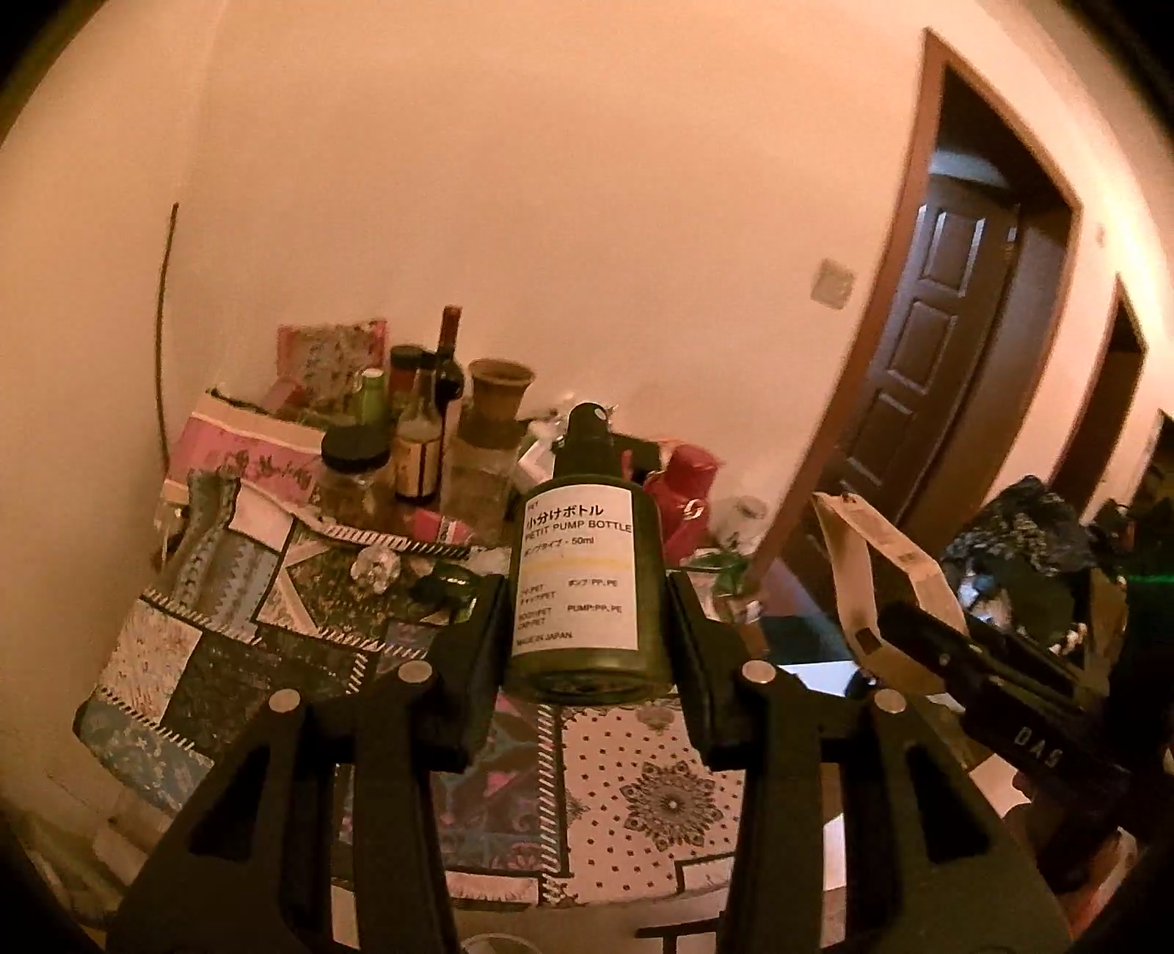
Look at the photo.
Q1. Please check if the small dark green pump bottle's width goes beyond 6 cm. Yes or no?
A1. No

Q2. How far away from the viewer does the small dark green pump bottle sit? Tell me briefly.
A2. Close to 9.3 cm.

